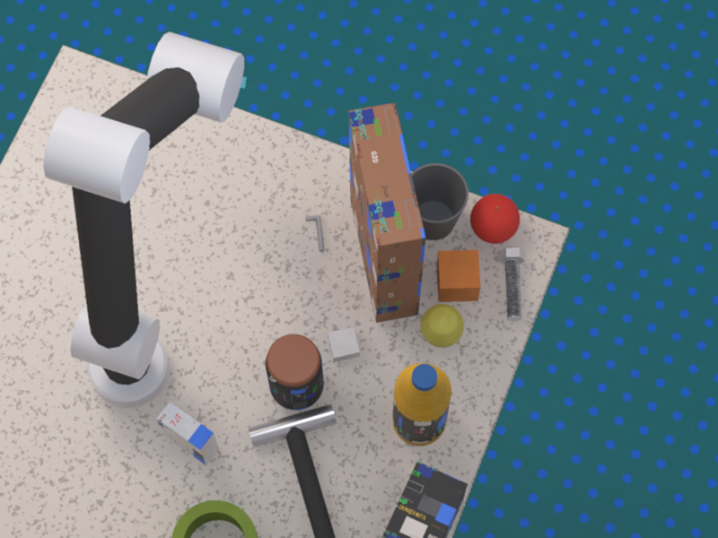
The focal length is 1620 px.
Find the distance between the hex key at (319, 229) and the camera. In m, please.
Answer:
2.17
how far away is the ball at (442, 325) from the camera in this shot
In m, please.
Answer:
2.07
Say the depth of the block at (343, 344). In m, please.
Answer:
2.10
What's the straight distance from the block at (343, 344) over to the hammer at (302, 458) in m?
Answer:
0.16
